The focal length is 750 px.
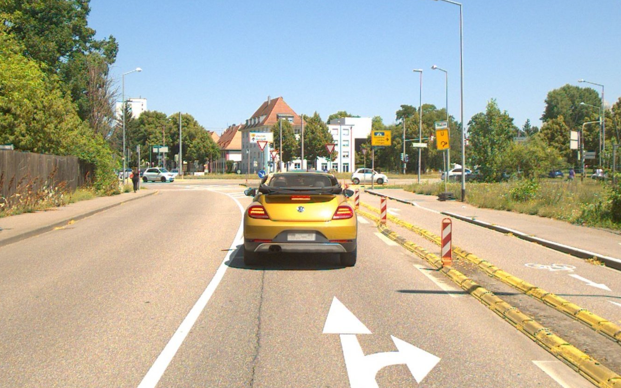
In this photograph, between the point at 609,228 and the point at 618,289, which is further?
the point at 609,228

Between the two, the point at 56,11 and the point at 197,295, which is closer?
the point at 197,295

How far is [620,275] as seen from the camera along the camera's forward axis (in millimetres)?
11066

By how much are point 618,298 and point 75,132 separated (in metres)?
38.1

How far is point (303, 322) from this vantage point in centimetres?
751

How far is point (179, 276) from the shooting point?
10840 millimetres

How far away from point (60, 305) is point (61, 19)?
1780 inches

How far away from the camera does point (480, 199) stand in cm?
3096

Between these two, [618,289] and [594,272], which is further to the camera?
[594,272]

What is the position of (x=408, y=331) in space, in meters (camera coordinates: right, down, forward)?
(0.94, 1.25, 7.20)

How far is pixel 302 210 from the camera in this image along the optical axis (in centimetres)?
1088

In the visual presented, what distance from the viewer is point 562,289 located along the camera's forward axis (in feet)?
32.1

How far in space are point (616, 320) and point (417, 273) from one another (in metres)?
3.66

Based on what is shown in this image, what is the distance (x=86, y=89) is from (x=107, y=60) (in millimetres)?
6209

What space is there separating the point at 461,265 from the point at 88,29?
1821 inches

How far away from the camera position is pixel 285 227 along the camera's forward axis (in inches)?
427

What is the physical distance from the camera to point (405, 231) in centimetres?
1809

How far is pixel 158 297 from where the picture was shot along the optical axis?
9078mm

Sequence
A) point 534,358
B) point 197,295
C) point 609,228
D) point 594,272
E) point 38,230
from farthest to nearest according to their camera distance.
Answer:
point 38,230 > point 609,228 > point 594,272 > point 197,295 > point 534,358

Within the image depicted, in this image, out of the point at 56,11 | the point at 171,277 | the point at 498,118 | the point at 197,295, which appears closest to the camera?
the point at 197,295

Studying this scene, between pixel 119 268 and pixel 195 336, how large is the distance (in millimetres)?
5141

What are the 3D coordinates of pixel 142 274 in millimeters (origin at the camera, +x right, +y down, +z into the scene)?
(-2490, 1129, 11126)

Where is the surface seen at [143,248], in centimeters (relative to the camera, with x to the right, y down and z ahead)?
(-329, 102, 1473)
